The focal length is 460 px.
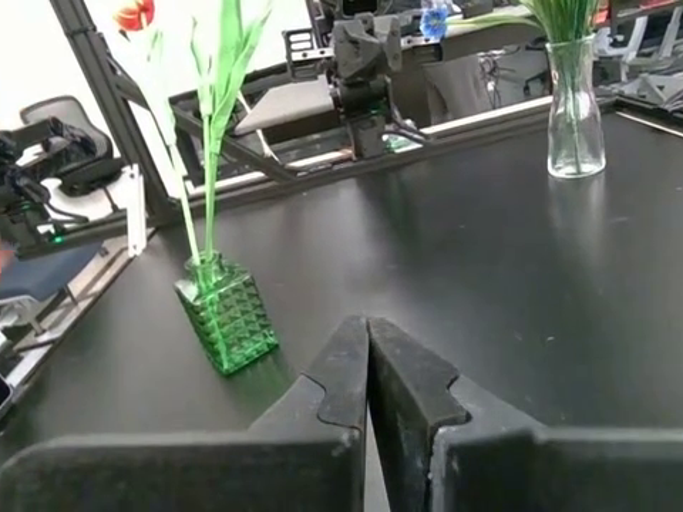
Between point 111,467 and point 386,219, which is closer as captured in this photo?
point 111,467

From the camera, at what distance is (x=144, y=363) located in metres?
0.41

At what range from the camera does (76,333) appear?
49.2cm

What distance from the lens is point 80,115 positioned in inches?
127.20

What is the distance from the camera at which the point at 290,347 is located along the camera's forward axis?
0.38 m

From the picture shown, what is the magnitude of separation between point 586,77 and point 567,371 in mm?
346

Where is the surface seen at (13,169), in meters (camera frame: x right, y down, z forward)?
(-0.520, -0.136, 0.707)

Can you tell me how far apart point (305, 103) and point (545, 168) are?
0.68 m

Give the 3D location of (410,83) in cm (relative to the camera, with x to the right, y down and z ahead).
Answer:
(15.0, -37.8, 100.9)

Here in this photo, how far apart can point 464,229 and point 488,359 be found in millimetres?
197

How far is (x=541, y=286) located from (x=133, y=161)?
62.0 cm

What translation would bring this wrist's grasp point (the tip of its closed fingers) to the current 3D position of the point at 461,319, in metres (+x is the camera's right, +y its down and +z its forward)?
(0.085, 0.030, 0.246)

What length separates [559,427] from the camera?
10.05 inches

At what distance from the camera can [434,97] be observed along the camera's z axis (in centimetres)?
104.0

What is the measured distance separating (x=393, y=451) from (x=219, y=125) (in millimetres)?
252

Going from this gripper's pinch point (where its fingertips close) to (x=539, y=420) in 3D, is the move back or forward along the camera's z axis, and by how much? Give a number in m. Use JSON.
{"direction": "forward", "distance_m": 0.153}

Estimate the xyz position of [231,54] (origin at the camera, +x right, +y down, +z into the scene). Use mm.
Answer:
(-64, -117, 265)

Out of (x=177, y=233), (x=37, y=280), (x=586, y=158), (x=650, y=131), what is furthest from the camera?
(x=37, y=280)

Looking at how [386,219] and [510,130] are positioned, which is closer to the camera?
[386,219]

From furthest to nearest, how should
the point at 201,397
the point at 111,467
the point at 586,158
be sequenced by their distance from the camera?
the point at 586,158
the point at 201,397
the point at 111,467

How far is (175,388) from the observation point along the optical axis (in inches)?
14.42

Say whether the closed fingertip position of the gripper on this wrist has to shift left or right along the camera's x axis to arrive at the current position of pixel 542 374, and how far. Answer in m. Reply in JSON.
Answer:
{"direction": "right", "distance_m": 0.118}

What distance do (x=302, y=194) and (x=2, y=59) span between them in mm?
2826

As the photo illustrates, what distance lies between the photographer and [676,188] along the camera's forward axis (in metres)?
0.45

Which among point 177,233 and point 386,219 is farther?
point 177,233

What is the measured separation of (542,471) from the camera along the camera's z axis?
3.6 cm

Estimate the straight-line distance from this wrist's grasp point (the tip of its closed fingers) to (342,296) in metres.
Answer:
0.32
